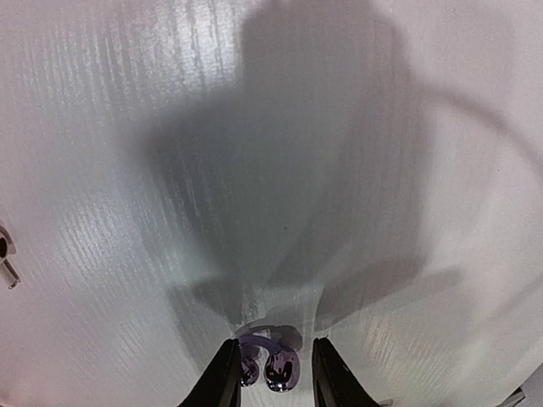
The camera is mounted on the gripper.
The camera sees the dark purple earbud near (273, 370) at a depth of 3.6 inches.
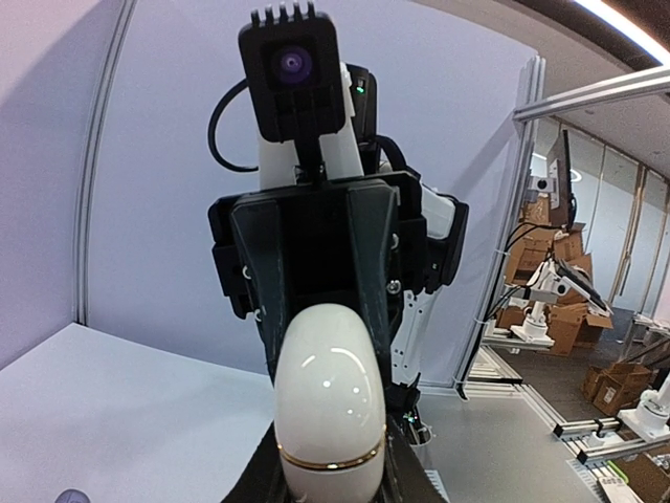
The camera sees the surface at (366, 377) at a depth of 2.7 inches.
